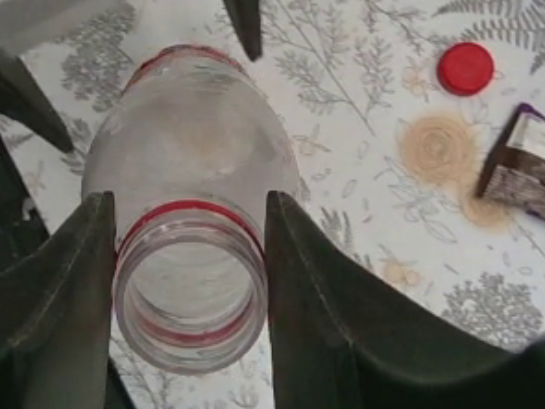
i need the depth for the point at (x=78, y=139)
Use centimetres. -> 45.6
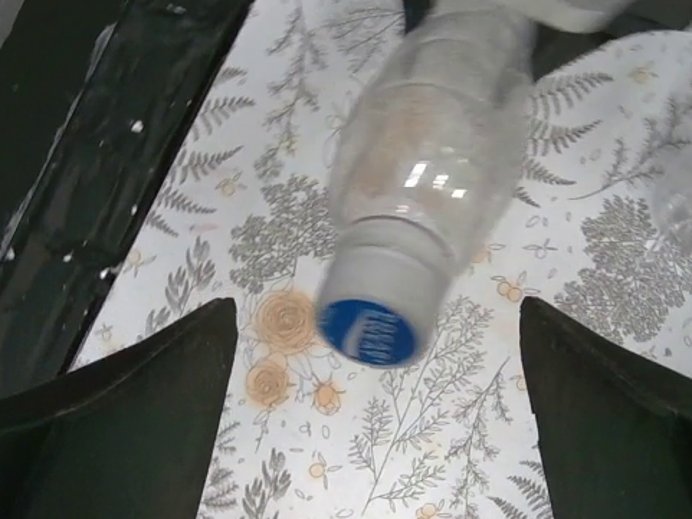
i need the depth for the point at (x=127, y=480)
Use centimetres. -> 9.2
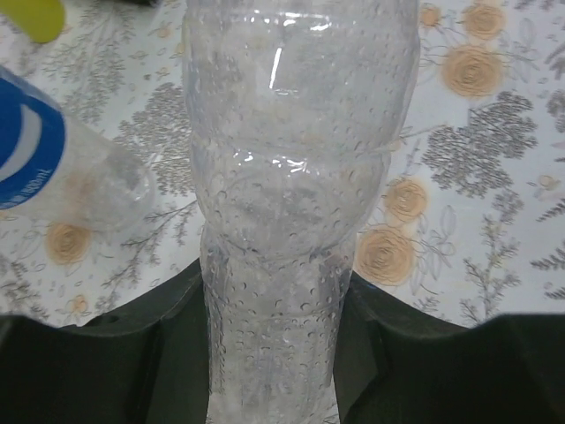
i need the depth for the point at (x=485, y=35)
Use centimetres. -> 24.9
